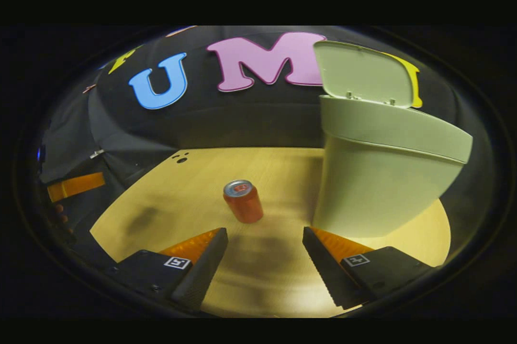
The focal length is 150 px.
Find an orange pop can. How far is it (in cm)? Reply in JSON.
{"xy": [243, 200], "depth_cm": 24.7}
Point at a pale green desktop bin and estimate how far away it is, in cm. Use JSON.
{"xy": [376, 176], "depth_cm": 11.9}
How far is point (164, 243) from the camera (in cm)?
26.8
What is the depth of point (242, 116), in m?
0.48
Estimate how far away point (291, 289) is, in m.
0.17
